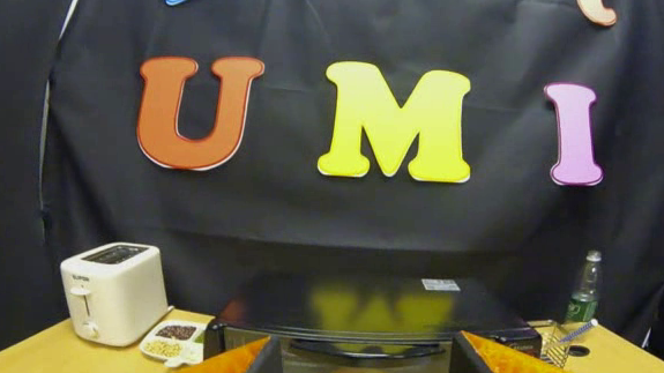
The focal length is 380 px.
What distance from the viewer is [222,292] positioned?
778 millimetres

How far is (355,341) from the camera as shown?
0.286 metres

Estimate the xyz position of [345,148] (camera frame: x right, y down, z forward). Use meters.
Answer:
(0.029, -0.093, 0.785)

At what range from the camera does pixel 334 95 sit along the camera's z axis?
0.786m

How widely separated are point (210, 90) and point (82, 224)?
506 millimetres

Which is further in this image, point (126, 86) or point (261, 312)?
point (126, 86)

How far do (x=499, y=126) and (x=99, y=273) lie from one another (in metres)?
0.859

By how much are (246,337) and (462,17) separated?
0.891m

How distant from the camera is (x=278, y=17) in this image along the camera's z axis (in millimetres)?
787

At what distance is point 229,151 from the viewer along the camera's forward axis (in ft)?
2.572

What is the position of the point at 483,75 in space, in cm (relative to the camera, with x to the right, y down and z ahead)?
(35.6, -30.2, 79.1)

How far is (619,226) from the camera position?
2.417 feet

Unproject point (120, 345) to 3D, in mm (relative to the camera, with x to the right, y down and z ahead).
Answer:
(-347, 287, 470)

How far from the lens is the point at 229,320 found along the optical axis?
1.021ft

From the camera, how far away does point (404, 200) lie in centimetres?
77.5

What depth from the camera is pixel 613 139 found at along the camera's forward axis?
75.7 cm

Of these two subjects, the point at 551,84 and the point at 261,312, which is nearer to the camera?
the point at 261,312

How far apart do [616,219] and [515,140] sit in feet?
1.237

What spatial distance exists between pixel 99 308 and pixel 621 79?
129.7 cm

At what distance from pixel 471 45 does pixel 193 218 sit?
0.800 metres
